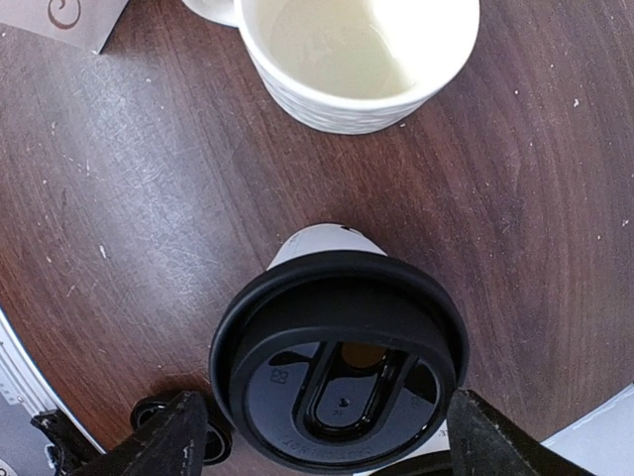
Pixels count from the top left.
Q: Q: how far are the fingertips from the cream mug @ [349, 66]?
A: 0.173 m
